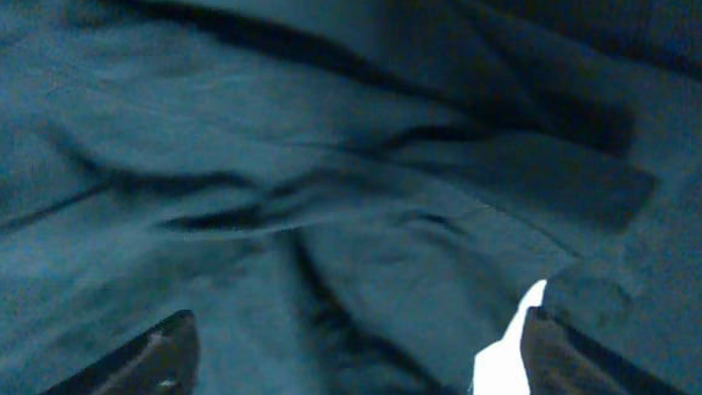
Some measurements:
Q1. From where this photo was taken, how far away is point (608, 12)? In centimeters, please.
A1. I'd say 16.0 centimeters.

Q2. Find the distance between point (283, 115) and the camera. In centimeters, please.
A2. About 17.5 centimeters from the camera.

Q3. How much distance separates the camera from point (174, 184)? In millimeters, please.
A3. Roughly 195 millimeters from the viewpoint.

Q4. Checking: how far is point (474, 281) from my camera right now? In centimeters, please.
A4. 16.8 centimeters or so.

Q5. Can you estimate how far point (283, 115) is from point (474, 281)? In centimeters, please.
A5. Around 11.0 centimeters.

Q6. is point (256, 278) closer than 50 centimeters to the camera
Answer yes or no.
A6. yes

